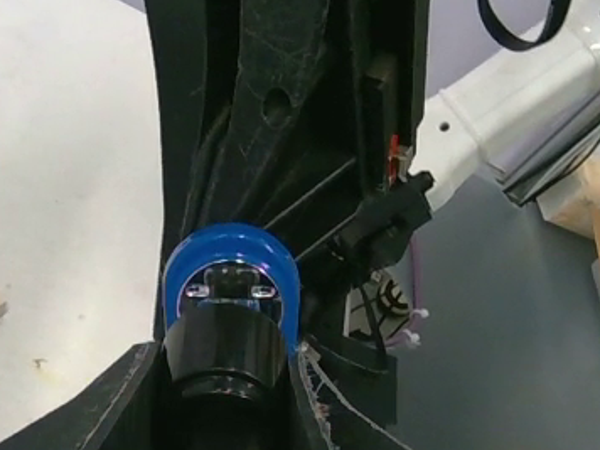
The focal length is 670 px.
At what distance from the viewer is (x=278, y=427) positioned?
0.113 metres

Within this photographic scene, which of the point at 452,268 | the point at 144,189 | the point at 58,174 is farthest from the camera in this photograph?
the point at 452,268

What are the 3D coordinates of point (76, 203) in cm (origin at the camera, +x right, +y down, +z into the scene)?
(-17.4, -1.7, 50.8)

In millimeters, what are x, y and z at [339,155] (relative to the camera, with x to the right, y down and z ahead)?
(12, -20, 205)

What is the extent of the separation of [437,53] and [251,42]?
0.635 metres

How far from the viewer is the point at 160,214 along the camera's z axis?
542mm

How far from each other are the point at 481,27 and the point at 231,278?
2.124ft

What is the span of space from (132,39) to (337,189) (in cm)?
51.3

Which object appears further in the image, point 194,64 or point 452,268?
point 452,268

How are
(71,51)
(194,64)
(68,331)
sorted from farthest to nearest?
(71,51), (68,331), (194,64)

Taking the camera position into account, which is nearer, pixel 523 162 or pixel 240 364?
pixel 240 364

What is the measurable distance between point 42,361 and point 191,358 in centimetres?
32.8

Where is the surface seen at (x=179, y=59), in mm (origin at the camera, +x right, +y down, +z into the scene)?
(-32, -43, 178)

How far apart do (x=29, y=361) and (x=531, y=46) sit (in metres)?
0.378

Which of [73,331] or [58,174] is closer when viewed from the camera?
[73,331]

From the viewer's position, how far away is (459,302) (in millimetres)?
657

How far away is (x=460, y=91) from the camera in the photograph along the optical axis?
1.506 ft

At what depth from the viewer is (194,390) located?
0.362ft

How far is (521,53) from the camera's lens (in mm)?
455

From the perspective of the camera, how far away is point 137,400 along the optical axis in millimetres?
106

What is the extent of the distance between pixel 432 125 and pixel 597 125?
14.57 inches

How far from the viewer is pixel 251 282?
168 millimetres

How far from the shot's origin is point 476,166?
0.472m
